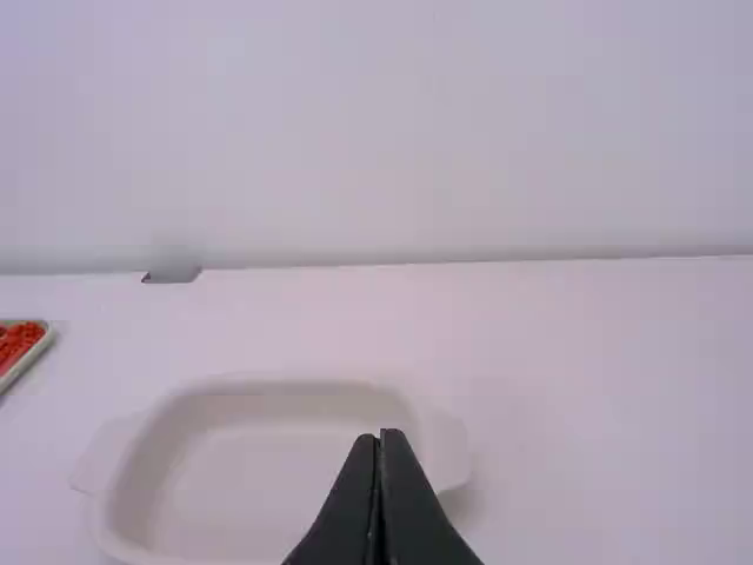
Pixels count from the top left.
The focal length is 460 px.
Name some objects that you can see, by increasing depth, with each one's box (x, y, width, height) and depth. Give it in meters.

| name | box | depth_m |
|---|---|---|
| white baking dish | [72, 374, 396, 191] | 0.320 |
| tray of red food | [0, 319, 53, 74] | 0.432 |

